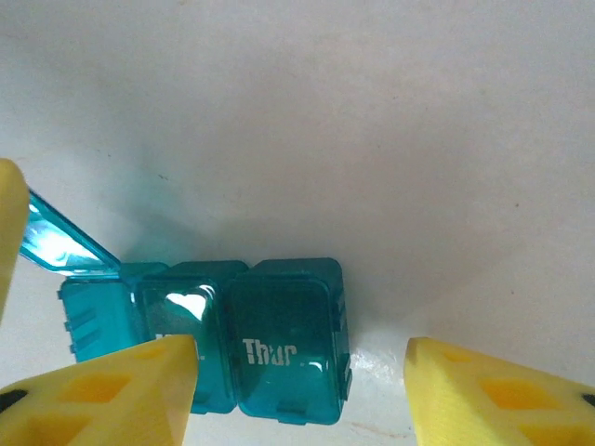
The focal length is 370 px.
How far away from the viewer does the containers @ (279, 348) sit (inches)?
3.8 in

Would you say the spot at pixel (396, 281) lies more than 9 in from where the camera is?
No

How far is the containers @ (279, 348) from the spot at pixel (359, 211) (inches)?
1.7 in

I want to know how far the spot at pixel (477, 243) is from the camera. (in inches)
3.7 in

